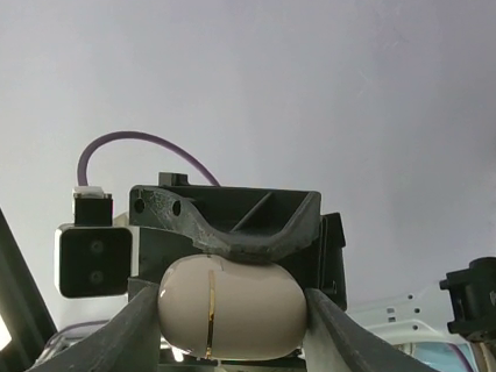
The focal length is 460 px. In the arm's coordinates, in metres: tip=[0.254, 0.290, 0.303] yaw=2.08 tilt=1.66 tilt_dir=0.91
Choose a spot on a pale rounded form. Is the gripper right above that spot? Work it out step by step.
Pale rounded form: at (225, 309)
Where the gripper would land: right of the picture
Offset right in the picture ≈ -0.021 m
Offset up in the picture ≈ 0.008 m
Picture right, in the arm's axes = (cos(yaw), sin(yaw)) = (cos(2.08), sin(2.08)) = (-0.487, 0.873)
Picture up, in the arm's axes = (-sin(yaw), cos(yaw)) = (-0.873, -0.487)
Move = offset right × picture right + offset up × picture up = -0.021 × (-0.487, 0.873) + 0.008 × (-0.873, -0.487) = (0.003, -0.022) m
Target = tip + move = (0.254, 0.290) + (0.003, -0.022) = (0.257, 0.268) m
Distance to move = √(0.003² + (-0.022)²) = 0.022 m
Lined up (within 0.02 m)? 0.022 ≥ 0.02, so no
